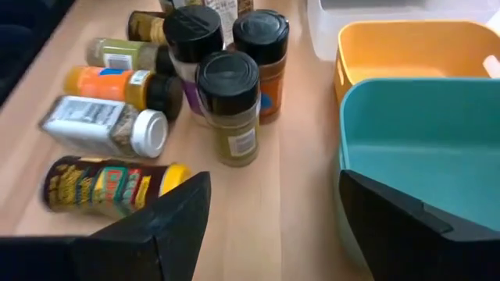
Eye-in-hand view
What forward distance along the gripper's axis separates the fingertips from the green-labelled jar located at (228, 69)? Report lengths in cm. Digits only.
8.1

Would lining up on the yellow lid located at (177, 174) mean heading right?
No.

Please say distance from gripper finger tip until the yellow tub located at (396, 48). Report lengths in cm. Digits only.
26.4

